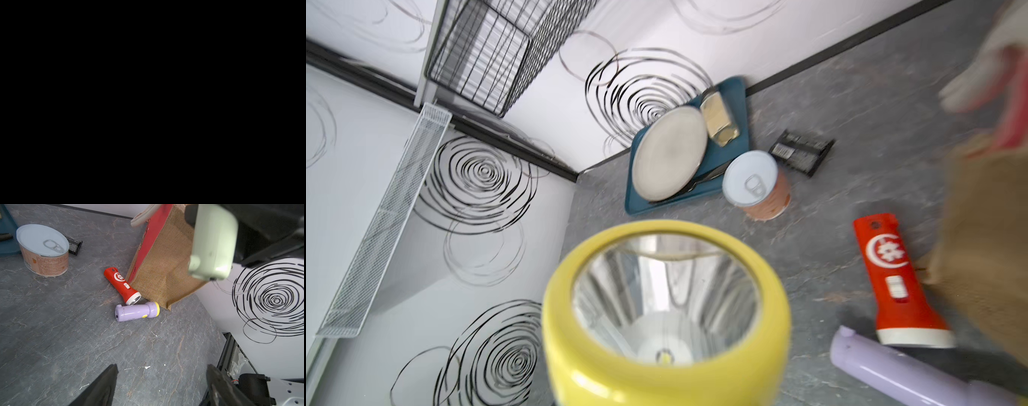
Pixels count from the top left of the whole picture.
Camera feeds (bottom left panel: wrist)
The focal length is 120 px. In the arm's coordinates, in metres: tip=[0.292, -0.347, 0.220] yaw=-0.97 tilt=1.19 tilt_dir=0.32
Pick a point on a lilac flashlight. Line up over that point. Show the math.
Lilac flashlight: pixel (136, 311)
Spot straight below the gripper: (101, 383)
Gap right in the image: about 0.038 m
Gap up in the image: about 0.150 m
Image right, in the arm's axes = (cos(yaw), sin(yaw)) = (cos(-0.97), sin(-0.97)) = (0.565, -0.825)
Image up, in the arm's axes = (-sin(yaw), cos(yaw)) = (0.825, 0.565)
Move = gap right * image right + gap up * image up = 0.038 * (0.565, -0.825) + 0.150 * (0.825, 0.565) = (0.145, 0.053) m
Target = tip + move = (0.292, -0.347) + (0.145, 0.053) = (0.437, -0.294) m
Distance to move = sqrt(0.145^2 + 0.053^2) = 0.154 m
Lined up to begin with (within 0.02 m)? 0.154 >= 0.02, so no
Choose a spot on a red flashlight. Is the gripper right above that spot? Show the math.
Red flashlight: pixel (122, 285)
Spot straight below the gripper: (101, 383)
Gap right in the image: about -0.015 m (measured parallel to the ground, though from here the point appears right of the landing spot)
Gap up in the image: about 0.209 m
Image right, in the arm's axes = (cos(yaw), sin(yaw)) = (cos(-0.97), sin(-0.97)) = (0.565, -0.825)
Image up, in the arm's axes = (-sin(yaw), cos(yaw)) = (0.825, 0.565)
Move = gap right * image right + gap up * image up = -0.015 * (0.565, -0.825) + 0.209 * (0.825, 0.565) = (0.164, 0.130) m
Target = tip + move = (0.292, -0.347) + (0.164, 0.130) = (0.456, -0.217) m
Distance to move = sqrt(0.164^2 + 0.130^2) = 0.209 m
Lined up (within 0.02 m)? 0.209 >= 0.02, so no
